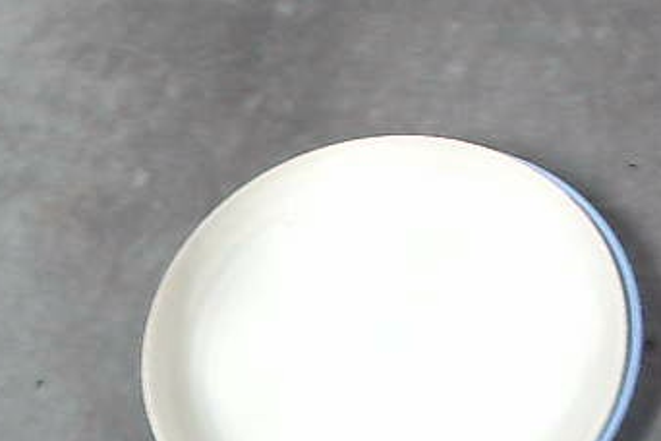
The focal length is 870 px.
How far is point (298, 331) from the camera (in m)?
0.414
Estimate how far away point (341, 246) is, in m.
0.424
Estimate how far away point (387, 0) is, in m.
0.497
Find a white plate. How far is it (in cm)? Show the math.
Position in the image: (393, 339)
Edge pixels: (143, 352), (638, 352)
Size in pixels = 638 − 143 = 495 px
True size ≈ 21.8 cm
Depth = focal length × true size / size in pixels = 870 × 21.8 / 495 = 38.3 cm
